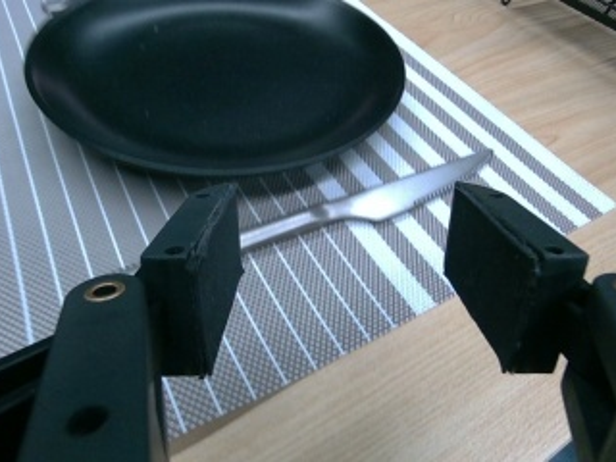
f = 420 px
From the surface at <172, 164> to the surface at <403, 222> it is 11.5 cm.
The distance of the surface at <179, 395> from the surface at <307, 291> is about 6.4 cm.
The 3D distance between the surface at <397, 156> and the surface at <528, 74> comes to 15.4 cm.
